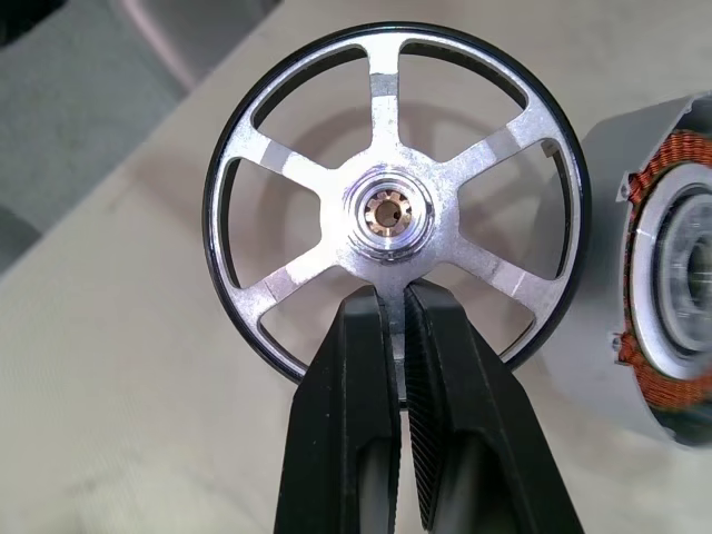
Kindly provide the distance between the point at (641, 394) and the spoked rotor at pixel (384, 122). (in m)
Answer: Roughly 0.094 metres
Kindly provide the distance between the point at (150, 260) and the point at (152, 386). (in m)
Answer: Roughly 0.034 metres
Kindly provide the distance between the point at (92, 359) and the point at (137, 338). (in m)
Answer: Roughly 0.013 metres
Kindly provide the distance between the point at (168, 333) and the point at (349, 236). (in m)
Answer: Roughly 0.060 metres
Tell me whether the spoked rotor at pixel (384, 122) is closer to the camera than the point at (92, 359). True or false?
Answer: True
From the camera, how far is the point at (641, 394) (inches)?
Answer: Roughly 4.4 inches
